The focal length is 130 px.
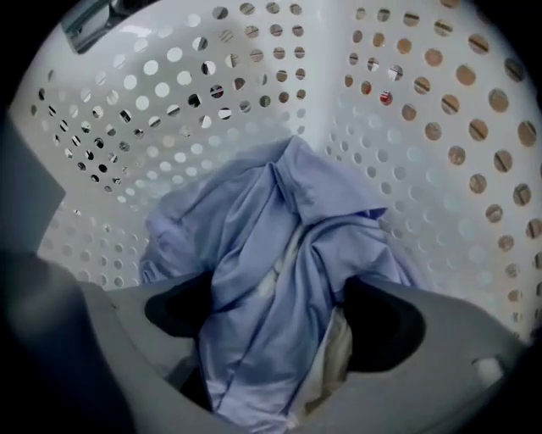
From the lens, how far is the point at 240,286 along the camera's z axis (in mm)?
67

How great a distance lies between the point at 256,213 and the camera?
0.269 ft

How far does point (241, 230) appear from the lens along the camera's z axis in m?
0.08

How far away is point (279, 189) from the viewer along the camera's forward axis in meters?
0.09

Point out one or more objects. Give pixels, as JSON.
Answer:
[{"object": "cream cloth", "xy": [340, 348]}]
